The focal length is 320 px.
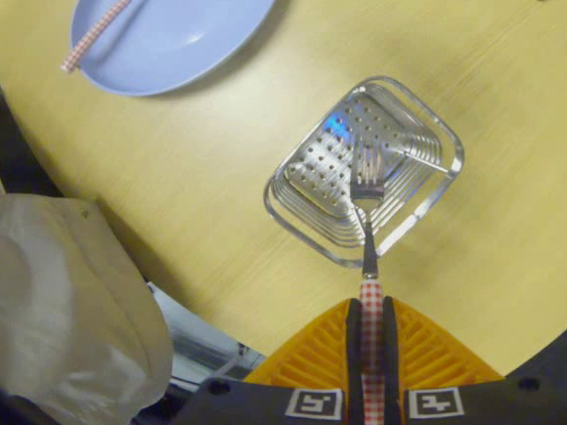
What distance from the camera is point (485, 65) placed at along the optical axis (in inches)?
8.47

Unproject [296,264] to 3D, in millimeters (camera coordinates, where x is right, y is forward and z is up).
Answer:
(11, 306, -57)

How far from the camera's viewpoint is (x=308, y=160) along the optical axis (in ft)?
0.808

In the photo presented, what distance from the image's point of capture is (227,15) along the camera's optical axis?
22.4 cm

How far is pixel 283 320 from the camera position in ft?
1.101

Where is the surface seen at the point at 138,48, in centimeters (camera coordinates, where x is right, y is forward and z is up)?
(-15.4, 24.7, 16.7)

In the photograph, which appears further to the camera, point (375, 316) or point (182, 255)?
point (182, 255)

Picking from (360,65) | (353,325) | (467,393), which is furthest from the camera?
(360,65)

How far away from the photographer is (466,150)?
24.6cm

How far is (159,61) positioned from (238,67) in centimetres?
7.9

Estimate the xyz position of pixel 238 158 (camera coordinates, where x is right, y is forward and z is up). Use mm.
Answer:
(-41, 278, 52)

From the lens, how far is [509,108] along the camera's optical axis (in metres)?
0.225

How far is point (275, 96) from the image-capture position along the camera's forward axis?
10.01 inches

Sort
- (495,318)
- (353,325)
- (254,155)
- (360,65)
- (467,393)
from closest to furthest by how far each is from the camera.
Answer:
1. (467,393)
2. (353,325)
3. (360,65)
4. (254,155)
5. (495,318)

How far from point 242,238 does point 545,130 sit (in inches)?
12.68

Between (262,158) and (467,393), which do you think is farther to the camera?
(262,158)

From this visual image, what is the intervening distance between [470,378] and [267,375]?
0.063 m

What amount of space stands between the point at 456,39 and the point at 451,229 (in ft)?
0.680

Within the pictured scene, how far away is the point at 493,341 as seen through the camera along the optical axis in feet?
1.048

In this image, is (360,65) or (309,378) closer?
(309,378)

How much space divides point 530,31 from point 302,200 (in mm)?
290

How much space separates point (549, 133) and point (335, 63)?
0.227m

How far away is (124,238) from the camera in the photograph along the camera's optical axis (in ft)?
1.089
